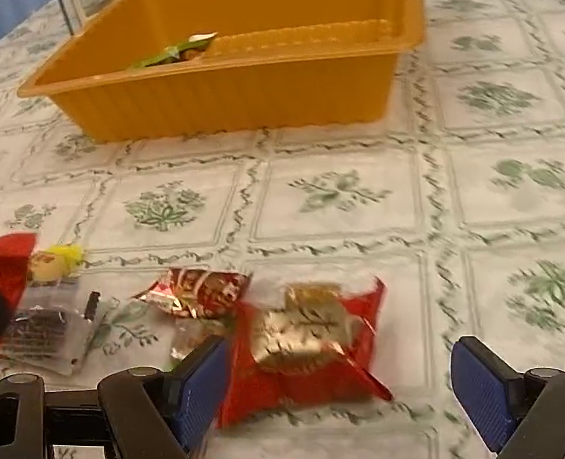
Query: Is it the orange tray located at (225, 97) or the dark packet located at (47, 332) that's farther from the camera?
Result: the orange tray
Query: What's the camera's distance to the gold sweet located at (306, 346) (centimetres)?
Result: ~18 centimetres
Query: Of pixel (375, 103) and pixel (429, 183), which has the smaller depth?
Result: pixel (429, 183)
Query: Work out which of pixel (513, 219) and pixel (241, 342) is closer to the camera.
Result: pixel (241, 342)
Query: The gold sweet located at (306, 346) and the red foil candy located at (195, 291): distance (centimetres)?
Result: ~7 centimetres
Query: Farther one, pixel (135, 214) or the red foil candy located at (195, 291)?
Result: pixel (135, 214)
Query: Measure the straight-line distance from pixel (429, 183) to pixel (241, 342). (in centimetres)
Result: ~13 centimetres
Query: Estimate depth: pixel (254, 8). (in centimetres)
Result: ~46 centimetres
